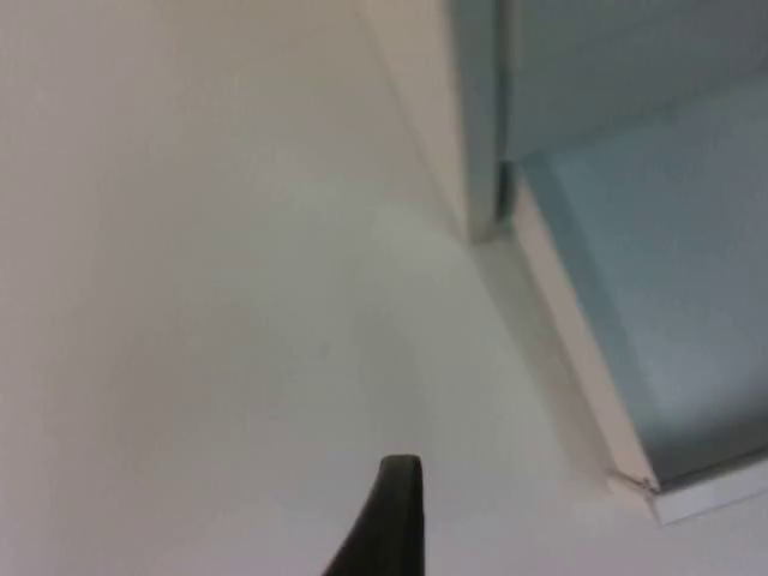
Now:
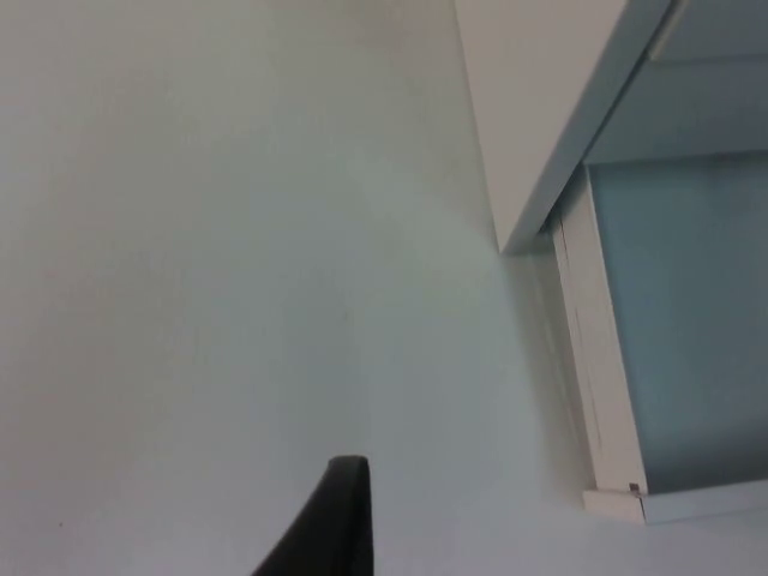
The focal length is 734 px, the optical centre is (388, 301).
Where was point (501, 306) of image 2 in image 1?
[479, 303]
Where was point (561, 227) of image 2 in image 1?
[514, 215]
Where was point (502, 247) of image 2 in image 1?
[466, 240]
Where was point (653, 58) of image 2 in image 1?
[521, 67]
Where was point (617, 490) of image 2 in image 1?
[635, 479]
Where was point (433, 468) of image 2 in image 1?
[448, 490]
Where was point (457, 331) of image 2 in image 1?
[441, 342]
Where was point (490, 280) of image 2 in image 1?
[462, 278]
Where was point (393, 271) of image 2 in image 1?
[362, 296]
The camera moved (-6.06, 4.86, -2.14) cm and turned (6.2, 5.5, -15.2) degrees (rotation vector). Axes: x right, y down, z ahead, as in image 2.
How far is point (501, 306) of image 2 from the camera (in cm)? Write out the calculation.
In image 1: (479, 303)
Lens distortion: small
Without the rotation = (479, 303) rotated by (-6.2, -5.5, 15.2) degrees = (395, 396)
Parallax in x = 395 - 501 = -106 px
Pixels from centre = 395 - 388 = 7 px
Depth = (focal length × move right - pixels from centre × move ahead) / parallax = (734 × (-6.06) - 7 × (-2.14)) / (-106) = (-4448.04 - (-14.98)) / (-106) = -4433.06 / (-106) = 41.8 cm
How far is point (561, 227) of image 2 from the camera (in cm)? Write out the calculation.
In image 1: (514, 215)
Lens distortion: small
Without the rotation = (514, 215) rotated by (-6.2, -5.5, 15.2) degrees = (450, 321)
Parallax in x = 450 - 561 = -111 px
Pixels from centre = 450 - 388 = 62 px
Depth = (focal length × move right - pixels from centre × move ahead) / parallax = (734 × (-6.06) - 62 × (-2.14)) / (-111) = (-4448.04 - (-132.68)) / (-111) = -4315.36 / (-111) = 38.9 cm
